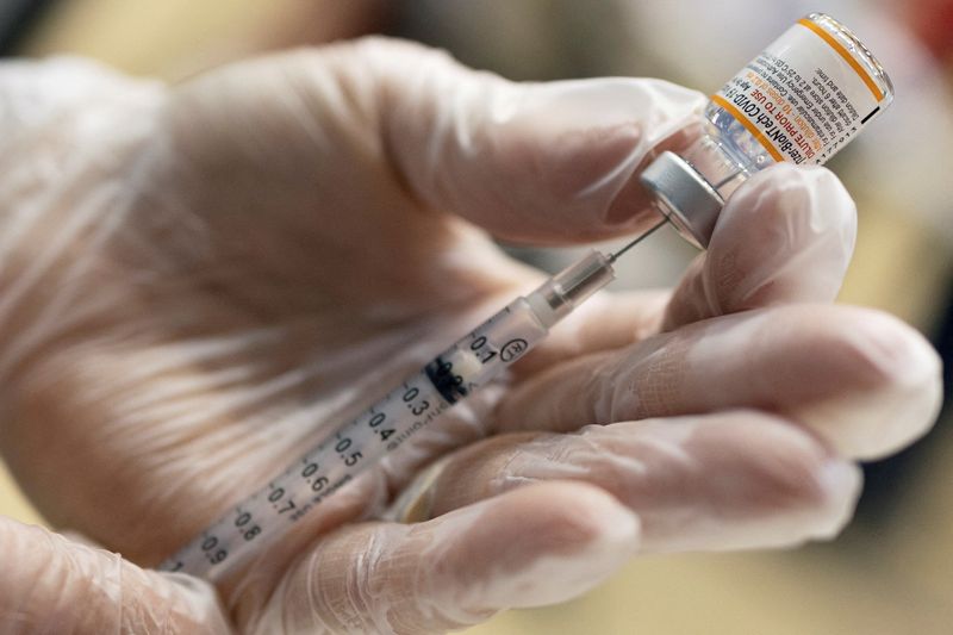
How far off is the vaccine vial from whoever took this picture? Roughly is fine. 0.16 m.
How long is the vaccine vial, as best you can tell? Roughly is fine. 0.03 m.
